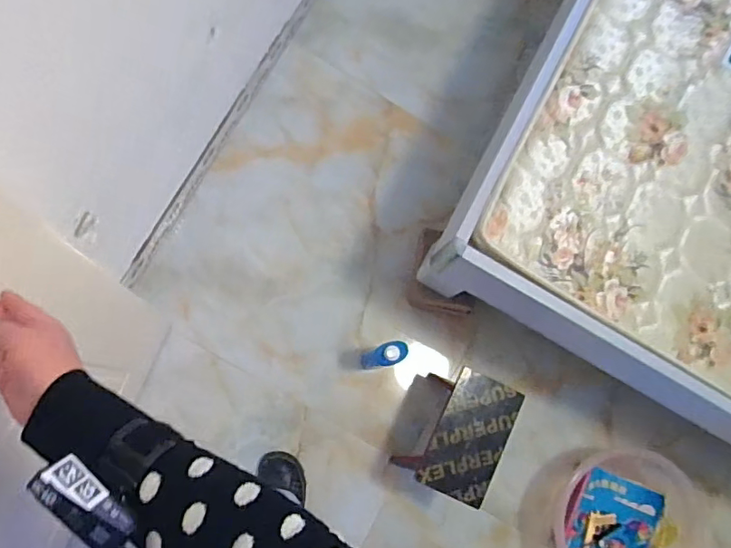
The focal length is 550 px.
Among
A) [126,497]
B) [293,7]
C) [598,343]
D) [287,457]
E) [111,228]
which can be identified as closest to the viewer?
[126,497]

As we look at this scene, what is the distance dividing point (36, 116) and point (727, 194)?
1.212 metres

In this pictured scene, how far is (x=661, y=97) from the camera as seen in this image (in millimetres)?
1174

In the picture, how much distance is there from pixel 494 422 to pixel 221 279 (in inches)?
27.31

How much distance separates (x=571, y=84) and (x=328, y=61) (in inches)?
24.60

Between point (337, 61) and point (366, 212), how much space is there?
0.394 metres

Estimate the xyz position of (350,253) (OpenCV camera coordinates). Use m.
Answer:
(-0.042, -0.043, 1.390)

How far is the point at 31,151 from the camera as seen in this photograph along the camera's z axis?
0.712 metres

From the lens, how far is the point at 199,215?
4.232ft

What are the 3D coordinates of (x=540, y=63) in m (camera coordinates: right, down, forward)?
(0.328, -0.387, 1.143)

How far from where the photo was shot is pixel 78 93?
30.29 inches

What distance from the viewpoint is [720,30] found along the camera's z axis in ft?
3.976

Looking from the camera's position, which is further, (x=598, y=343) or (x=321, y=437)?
(x=321, y=437)

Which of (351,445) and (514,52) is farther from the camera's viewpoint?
(514,52)

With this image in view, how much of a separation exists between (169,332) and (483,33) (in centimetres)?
110.0

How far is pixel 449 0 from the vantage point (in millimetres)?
1572

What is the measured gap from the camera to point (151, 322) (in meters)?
1.108

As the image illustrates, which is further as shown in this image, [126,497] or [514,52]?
[514,52]

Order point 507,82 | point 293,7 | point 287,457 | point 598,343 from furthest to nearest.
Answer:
point 507,82 > point 293,7 > point 287,457 > point 598,343

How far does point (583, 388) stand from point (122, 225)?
3.705 ft

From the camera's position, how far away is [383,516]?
48.76 inches

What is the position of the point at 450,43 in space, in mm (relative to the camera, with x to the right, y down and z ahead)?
(212, -574, 1536)

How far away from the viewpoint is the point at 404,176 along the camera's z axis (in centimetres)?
144.1
